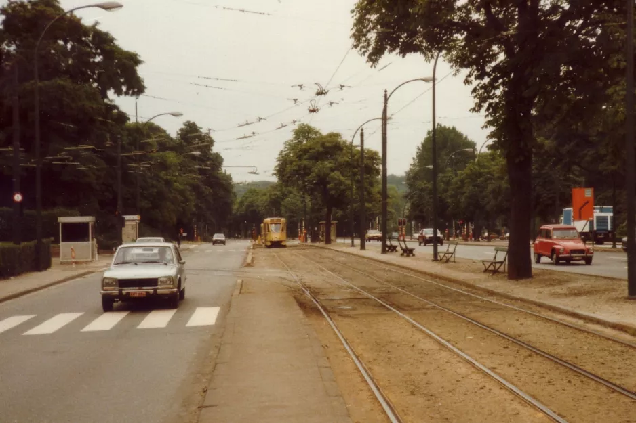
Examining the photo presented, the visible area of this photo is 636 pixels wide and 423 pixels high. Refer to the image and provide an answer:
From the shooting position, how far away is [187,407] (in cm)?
764

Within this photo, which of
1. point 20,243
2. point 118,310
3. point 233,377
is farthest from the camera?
point 20,243

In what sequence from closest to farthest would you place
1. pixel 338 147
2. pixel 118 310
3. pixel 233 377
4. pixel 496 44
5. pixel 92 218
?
pixel 233 377, pixel 118 310, pixel 496 44, pixel 92 218, pixel 338 147

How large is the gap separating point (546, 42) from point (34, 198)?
41653 millimetres

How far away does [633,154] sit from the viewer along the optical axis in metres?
16.6

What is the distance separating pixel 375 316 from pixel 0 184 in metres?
44.0

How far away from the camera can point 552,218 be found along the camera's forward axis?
7206 cm

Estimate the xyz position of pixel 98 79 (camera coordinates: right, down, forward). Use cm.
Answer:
(-1574, -949, 5394)

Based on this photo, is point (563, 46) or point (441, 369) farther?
point (563, 46)

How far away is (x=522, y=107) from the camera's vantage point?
2156 centimetres

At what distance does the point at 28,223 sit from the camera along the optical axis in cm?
4944

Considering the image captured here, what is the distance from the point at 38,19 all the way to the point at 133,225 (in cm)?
1493

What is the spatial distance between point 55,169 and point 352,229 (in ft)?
86.4

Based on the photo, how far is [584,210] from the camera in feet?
164

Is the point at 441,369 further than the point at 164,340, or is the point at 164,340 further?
the point at 164,340

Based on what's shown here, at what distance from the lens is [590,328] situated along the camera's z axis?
13.2 meters

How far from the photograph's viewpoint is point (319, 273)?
30.0 metres

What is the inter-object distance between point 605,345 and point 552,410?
455 centimetres

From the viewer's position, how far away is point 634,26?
18.8 m

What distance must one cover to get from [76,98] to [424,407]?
4542 cm

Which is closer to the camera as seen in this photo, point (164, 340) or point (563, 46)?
point (164, 340)

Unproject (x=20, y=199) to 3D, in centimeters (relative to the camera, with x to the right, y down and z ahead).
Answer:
(-1136, -47, 2872)

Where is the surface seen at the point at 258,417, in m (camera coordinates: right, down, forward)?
(-0.55, 1.90, 6.93)
